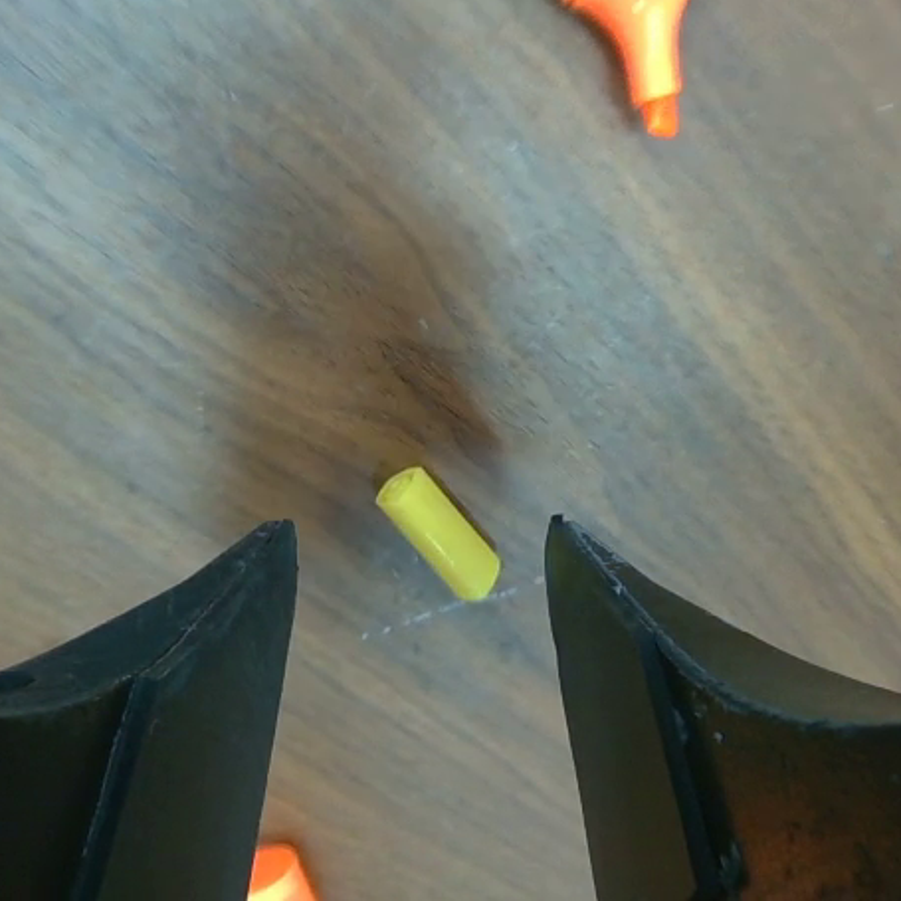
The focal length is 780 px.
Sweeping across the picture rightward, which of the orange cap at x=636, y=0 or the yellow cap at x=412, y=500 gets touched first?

The yellow cap

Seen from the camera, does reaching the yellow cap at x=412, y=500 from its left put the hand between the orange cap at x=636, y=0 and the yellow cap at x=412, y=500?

No

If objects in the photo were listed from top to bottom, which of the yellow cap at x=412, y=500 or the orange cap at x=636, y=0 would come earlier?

The orange cap

